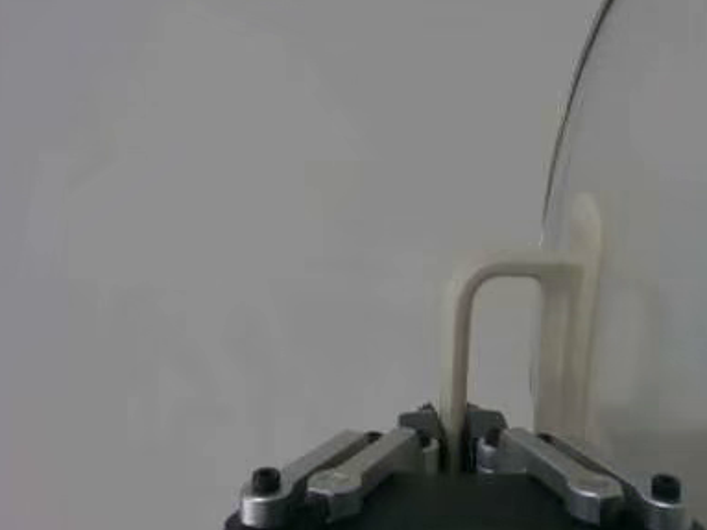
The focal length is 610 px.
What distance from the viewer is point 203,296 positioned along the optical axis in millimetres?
634

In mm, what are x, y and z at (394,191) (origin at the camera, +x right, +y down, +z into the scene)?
(38, -67, 554)

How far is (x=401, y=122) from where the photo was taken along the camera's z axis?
52.3cm

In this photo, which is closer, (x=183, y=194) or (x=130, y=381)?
(x=183, y=194)

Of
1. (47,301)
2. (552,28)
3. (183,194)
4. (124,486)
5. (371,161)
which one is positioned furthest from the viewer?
(124,486)

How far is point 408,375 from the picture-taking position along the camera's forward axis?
0.640m

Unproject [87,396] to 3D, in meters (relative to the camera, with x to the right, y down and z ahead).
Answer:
(-0.281, 0.140, 0.682)

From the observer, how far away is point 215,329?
0.646 meters

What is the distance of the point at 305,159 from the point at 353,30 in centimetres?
12.1

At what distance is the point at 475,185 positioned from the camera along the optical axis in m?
0.538

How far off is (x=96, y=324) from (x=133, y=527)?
0.273 m

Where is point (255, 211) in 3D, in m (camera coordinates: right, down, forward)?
(-0.090, -0.051, 0.589)

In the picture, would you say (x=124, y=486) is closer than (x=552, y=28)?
No

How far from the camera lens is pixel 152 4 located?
51.6cm

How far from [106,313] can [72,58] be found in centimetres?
24.7

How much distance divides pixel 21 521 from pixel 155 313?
345 millimetres

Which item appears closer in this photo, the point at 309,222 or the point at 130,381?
the point at 309,222

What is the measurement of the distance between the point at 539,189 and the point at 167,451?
49.9 cm

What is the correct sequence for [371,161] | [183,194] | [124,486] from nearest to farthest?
[371,161]
[183,194]
[124,486]

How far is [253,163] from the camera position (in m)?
0.565

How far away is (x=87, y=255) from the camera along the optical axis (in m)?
0.630

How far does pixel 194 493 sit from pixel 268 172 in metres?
0.396

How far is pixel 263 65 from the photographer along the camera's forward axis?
0.522m
